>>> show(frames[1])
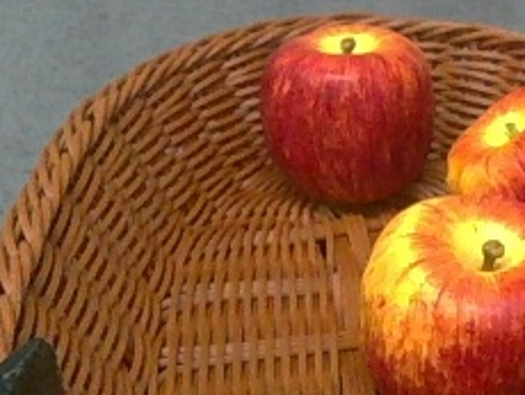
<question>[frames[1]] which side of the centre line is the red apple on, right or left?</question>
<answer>Right.</answer>
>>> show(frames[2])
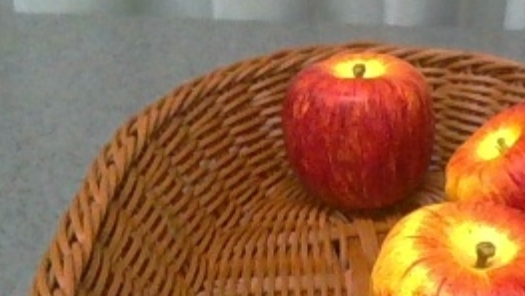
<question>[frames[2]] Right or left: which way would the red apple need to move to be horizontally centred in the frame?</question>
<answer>Left.</answer>
